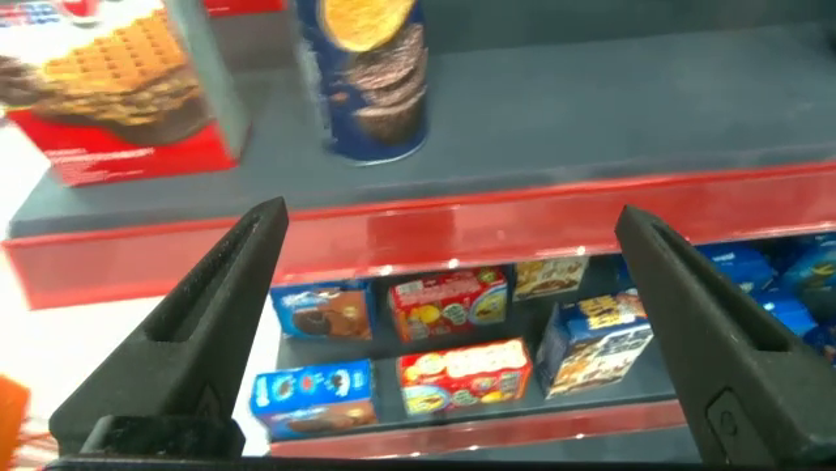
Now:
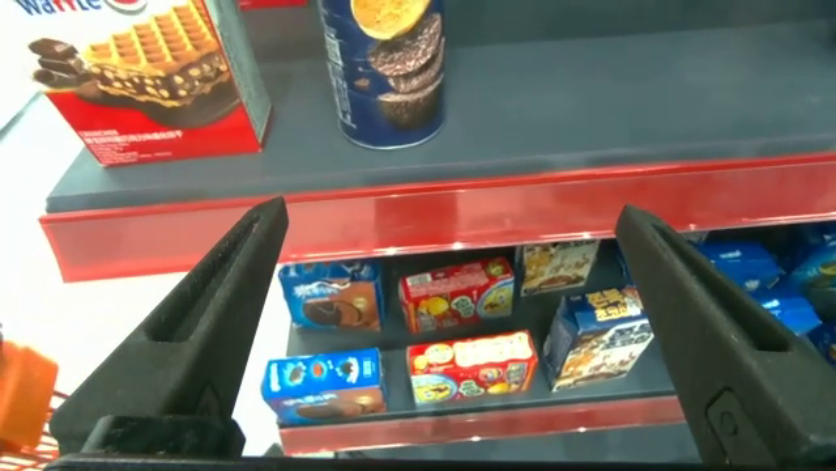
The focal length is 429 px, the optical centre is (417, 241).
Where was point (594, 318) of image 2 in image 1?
[587, 326]
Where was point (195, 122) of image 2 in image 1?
[166, 138]
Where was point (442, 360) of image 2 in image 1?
[433, 371]
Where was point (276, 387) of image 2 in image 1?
[264, 402]
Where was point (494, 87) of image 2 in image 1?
[482, 95]
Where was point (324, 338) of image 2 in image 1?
[314, 348]
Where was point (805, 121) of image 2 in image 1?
[801, 128]
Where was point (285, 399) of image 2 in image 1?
[274, 414]
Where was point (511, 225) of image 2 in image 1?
[504, 243]
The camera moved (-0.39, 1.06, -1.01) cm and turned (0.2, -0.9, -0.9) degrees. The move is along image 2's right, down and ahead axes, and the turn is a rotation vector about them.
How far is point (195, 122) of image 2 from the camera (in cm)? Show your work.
Match in image 1: (166, 138)
Lens distortion: small
Without the rotation = (166, 138) rotated by (-0.2, 0.9, 0.9) degrees = (177, 137)
Disparity in x = 177 − 195 = -18 px
Pixels from centre = 177 − 417 = -240 px
Depth = (focal length × move right − pixels from centre × move ahead) ÷ disparity = (429 × (-0.39) − (-240) × (-1.01)) ÷ (-18) = (-167.31 − 242.4) ÷ (-18) = -409.71 ÷ (-18) = 22.8 cm
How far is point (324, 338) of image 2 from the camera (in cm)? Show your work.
Match in image 1: (314, 348)
Lens distortion: small
Without the rotation = (314, 348) rotated by (-0.2, 0.9, 0.9) degrees = (319, 348)
Disparity in y = 348 − 338 = 10 px
Pixels from centre = 348 − 241 = 107 px
Depth = (focal length × move down − pixels from centre × move ahead) ÷ disparity = (429 × 1.06 − 107 × (-1.01)) ÷ 10 = (454.74 − (-108.07)) ÷ 10 = 562.81 ÷ 10 = 56.3 cm
